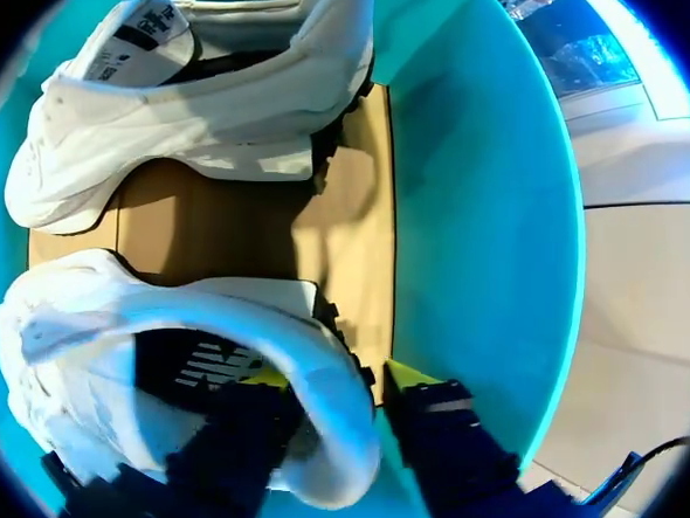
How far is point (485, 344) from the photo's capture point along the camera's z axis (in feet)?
0.324

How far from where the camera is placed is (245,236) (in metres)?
0.151

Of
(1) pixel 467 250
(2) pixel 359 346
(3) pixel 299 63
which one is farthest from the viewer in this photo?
(2) pixel 359 346

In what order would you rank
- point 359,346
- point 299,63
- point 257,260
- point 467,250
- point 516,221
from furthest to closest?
point 359,346, point 257,260, point 467,250, point 516,221, point 299,63

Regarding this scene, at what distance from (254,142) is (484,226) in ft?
0.399

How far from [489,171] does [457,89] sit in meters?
0.057

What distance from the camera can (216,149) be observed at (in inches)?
4.28

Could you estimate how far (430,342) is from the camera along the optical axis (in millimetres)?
140

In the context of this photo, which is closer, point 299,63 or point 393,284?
point 299,63

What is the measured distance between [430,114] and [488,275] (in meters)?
0.107

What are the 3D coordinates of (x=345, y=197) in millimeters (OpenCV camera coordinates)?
(0, -44, 172)

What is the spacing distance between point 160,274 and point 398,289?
170mm

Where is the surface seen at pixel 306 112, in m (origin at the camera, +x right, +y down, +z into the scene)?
(-0.017, -0.066, 0.096)

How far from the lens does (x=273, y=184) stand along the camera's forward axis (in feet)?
0.513

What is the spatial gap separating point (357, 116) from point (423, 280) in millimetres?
135

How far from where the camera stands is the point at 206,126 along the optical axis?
0.080 m

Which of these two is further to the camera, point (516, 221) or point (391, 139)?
point (391, 139)

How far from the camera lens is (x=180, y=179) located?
0.136 meters

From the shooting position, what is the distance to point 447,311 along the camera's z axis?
128 millimetres

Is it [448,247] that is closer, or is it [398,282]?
[448,247]

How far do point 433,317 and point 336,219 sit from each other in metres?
0.091

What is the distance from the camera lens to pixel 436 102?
126mm

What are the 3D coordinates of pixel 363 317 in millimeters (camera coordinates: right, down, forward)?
(13, 42, 176)
